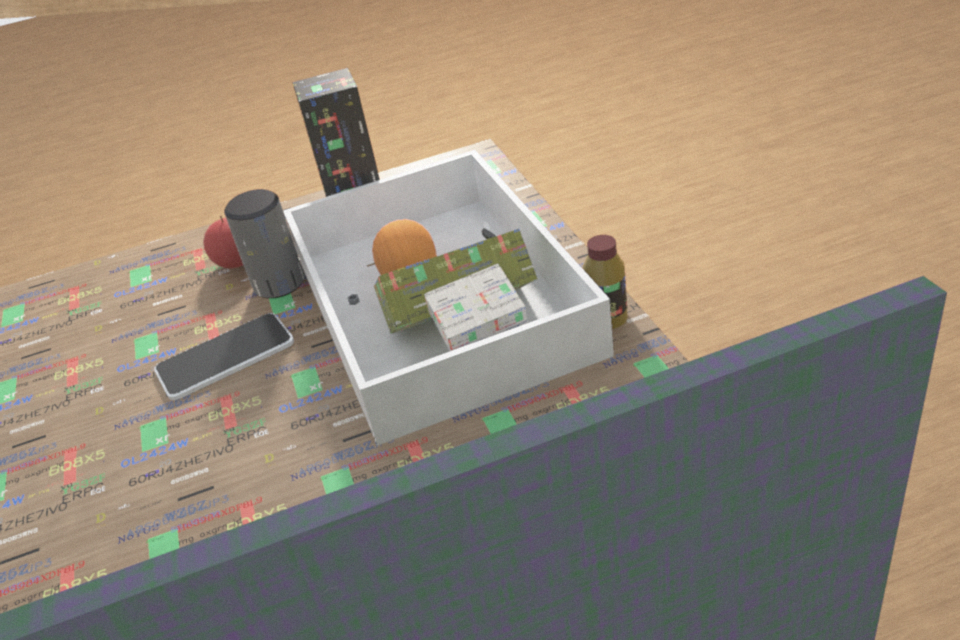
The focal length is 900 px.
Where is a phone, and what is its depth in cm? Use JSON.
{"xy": [222, 356], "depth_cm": 102.8}
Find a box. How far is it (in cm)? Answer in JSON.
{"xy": [476, 308], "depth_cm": 90.6}
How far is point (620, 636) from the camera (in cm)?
62.3
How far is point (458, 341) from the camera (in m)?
0.896
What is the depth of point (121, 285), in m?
1.197
